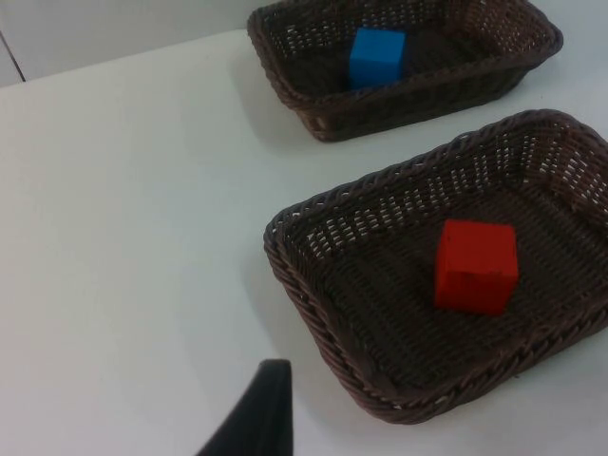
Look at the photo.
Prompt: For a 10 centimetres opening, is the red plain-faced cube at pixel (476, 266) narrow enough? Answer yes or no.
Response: yes

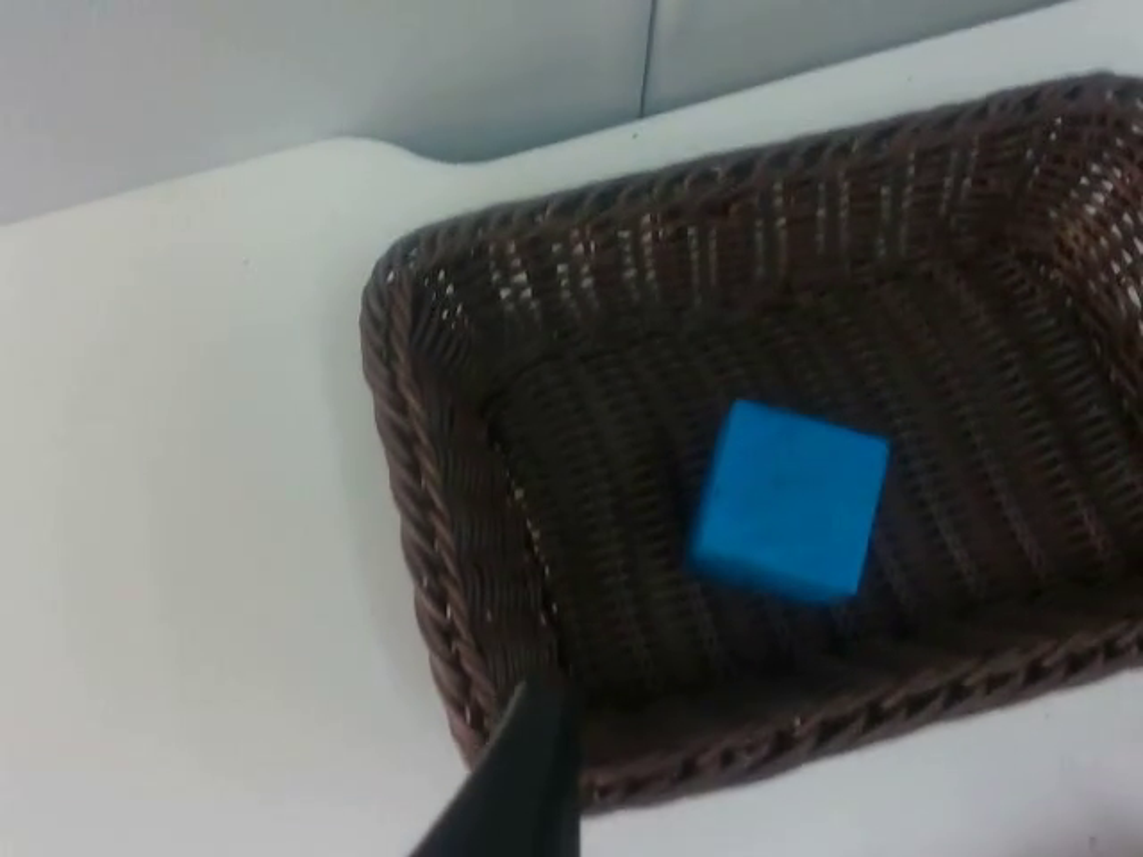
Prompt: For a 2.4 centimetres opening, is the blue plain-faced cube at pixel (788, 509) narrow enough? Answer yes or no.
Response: no

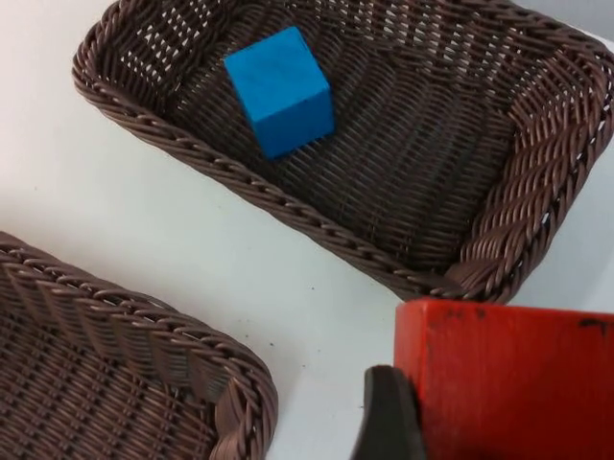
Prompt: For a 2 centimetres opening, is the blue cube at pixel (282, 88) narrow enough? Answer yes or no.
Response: no

